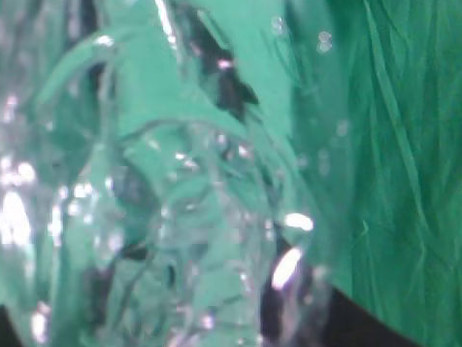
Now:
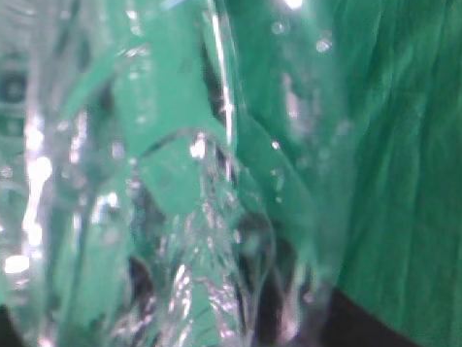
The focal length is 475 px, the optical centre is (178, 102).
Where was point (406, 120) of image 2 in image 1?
out of view
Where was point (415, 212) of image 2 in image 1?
out of view
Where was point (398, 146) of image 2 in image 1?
out of view
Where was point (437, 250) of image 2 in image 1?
out of view
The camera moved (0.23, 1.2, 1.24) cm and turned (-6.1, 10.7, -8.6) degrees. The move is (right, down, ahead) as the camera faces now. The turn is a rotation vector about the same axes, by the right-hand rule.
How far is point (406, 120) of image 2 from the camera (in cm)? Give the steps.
Same point in image 1: out of view, so can't triangulate
Estimated depth ≈ 37.4 cm
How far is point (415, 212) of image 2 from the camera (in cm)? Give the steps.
Same point in image 1: out of view, so can't triangulate
Estimated depth ≈ 37.0 cm
